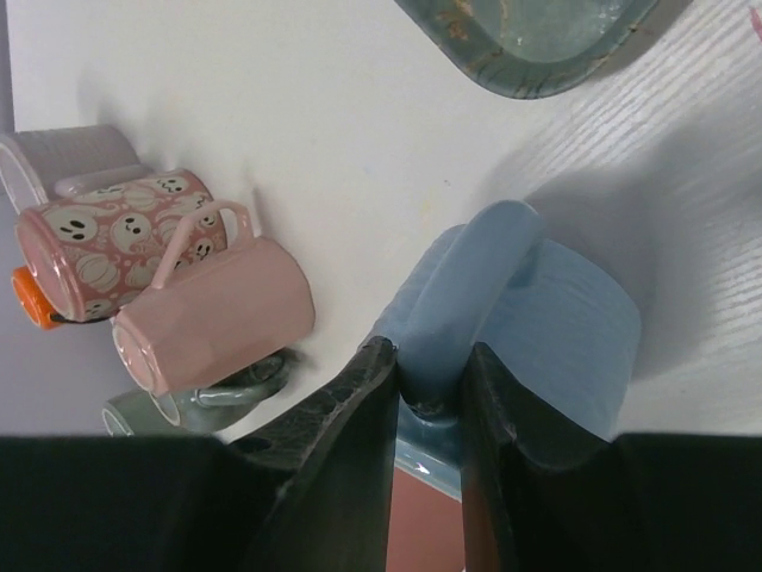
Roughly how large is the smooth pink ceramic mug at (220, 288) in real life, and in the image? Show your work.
Real size ≈ 12.2 cm
Endpoints: (116, 342), (288, 253)
Apparent size = √((288 − 116)² + (342 − 253)²) = 194 px
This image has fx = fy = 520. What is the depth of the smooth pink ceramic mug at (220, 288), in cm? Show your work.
Depth = focal length × real size ÷ apparent size = 520 × 12.2 ÷ 194 = 32.7 cm
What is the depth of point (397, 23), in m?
0.234
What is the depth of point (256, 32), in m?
0.298
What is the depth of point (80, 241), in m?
0.341
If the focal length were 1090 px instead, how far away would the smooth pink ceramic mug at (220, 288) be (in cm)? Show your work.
Depth = focal length × real size ÷ apparent size = 1090 × 12.2 ÷ 194 = 68.5 cm
